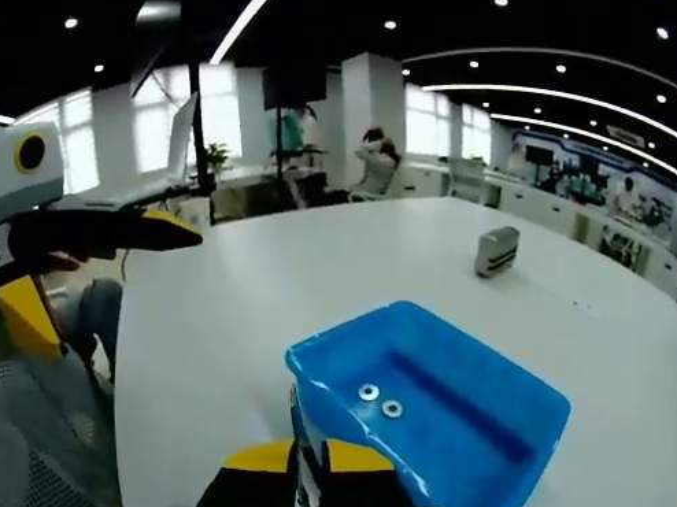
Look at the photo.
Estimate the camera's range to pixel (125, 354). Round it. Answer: 23 cm
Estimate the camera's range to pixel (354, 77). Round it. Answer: 372 cm
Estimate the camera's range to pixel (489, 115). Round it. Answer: 569 cm
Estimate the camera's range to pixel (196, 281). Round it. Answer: 39 cm
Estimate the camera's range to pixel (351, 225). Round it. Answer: 66 cm
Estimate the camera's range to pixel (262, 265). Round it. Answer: 44 cm
